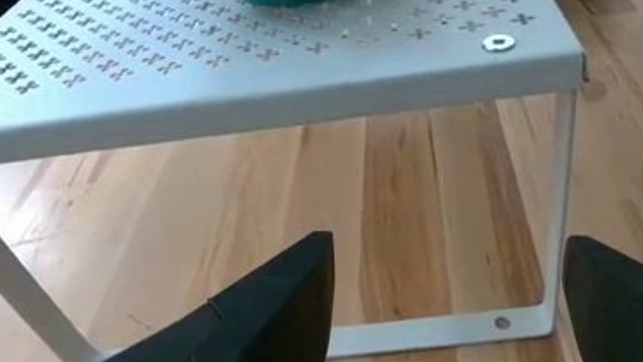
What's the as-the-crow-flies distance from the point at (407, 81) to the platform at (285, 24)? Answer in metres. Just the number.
0.060
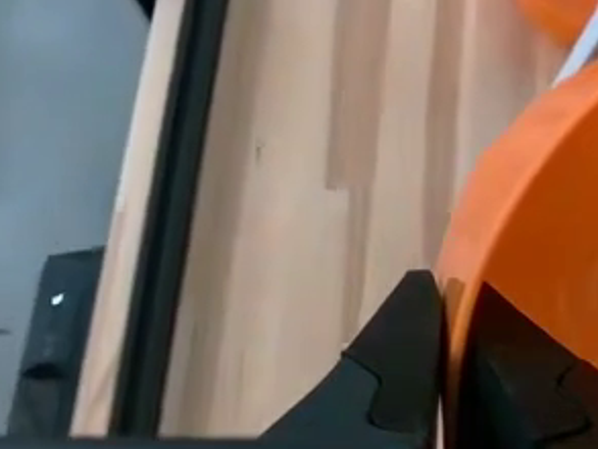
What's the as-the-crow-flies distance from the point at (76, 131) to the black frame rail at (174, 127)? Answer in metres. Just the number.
1.056
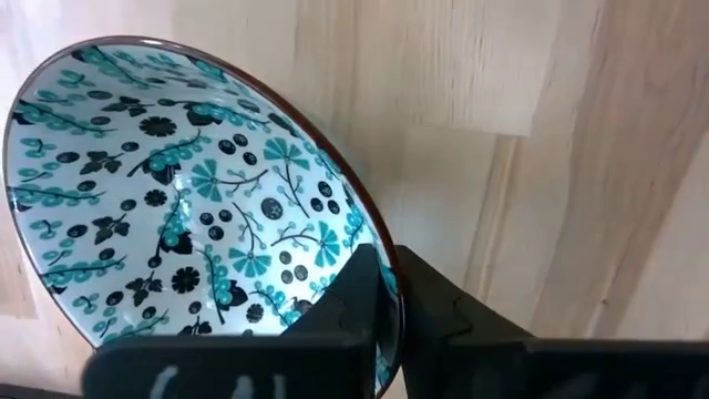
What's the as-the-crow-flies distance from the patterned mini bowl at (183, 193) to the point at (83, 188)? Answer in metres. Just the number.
0.033
